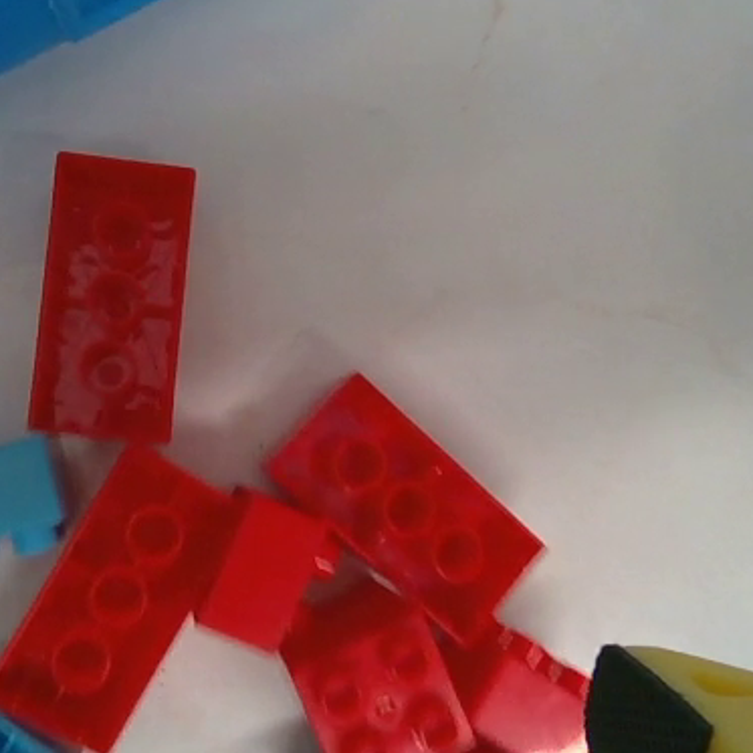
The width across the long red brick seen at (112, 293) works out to 1.2 in.
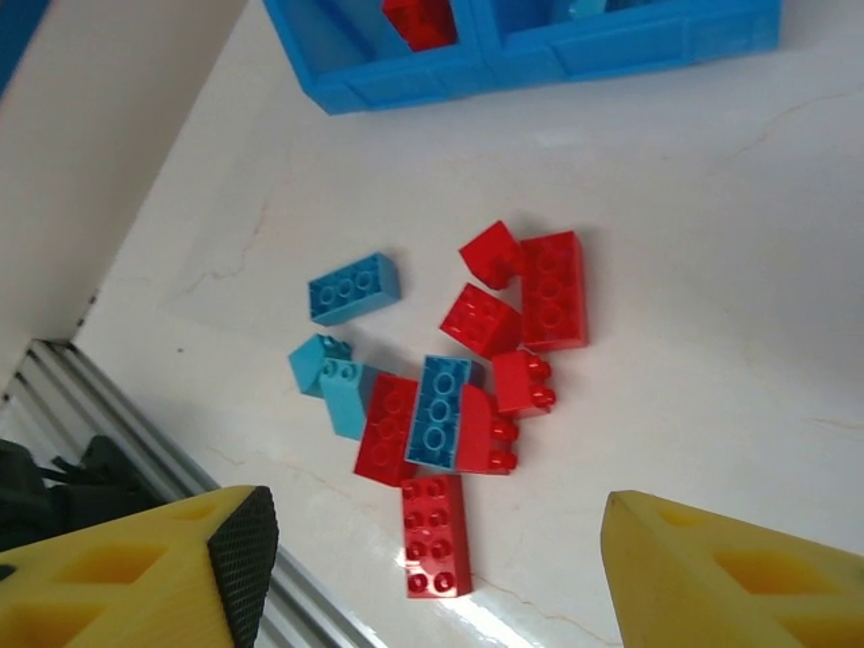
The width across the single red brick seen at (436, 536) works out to 1.4 in.
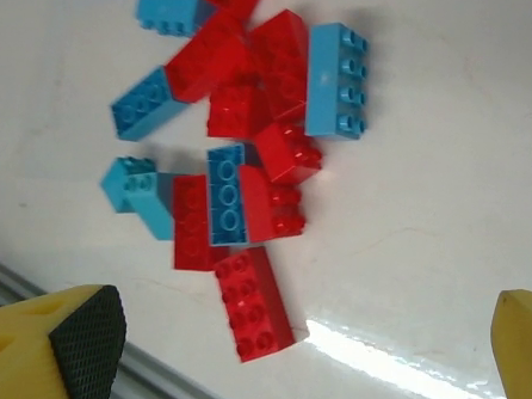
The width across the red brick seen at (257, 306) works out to 1.4 in.
